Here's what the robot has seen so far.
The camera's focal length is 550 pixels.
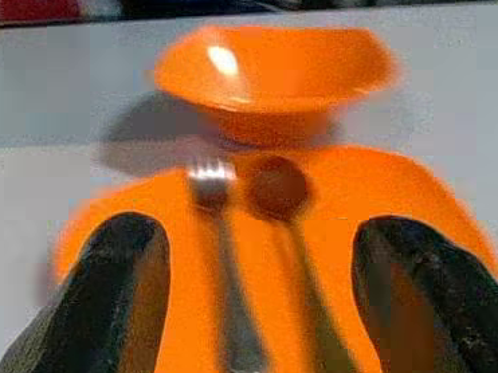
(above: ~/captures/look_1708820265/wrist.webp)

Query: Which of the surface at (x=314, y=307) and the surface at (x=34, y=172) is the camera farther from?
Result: surface at (x=34, y=172)
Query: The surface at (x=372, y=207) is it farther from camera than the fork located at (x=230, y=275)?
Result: yes
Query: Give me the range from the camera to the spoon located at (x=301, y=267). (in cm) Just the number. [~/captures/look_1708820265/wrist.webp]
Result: 28.2
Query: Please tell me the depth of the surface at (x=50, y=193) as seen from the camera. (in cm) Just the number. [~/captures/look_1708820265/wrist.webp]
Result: 36.0
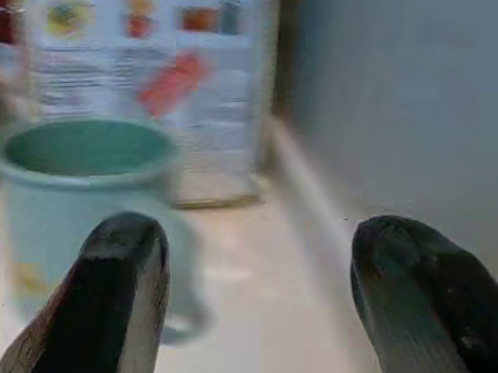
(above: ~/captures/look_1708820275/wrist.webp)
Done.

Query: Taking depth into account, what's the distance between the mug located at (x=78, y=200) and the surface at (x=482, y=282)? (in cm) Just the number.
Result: 15.4
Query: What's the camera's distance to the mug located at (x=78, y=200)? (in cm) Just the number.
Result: 19.7
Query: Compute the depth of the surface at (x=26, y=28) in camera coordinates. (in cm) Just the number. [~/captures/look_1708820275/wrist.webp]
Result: 28.5
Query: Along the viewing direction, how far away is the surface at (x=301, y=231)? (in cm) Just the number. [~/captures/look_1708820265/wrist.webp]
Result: 30.9
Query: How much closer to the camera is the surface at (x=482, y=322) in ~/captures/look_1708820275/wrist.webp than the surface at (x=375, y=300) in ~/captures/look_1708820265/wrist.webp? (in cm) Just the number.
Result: 2.9
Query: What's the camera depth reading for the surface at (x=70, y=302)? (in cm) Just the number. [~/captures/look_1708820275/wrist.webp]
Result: 6.9
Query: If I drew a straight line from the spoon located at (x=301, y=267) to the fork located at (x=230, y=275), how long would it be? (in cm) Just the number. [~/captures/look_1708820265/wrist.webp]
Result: 3.8
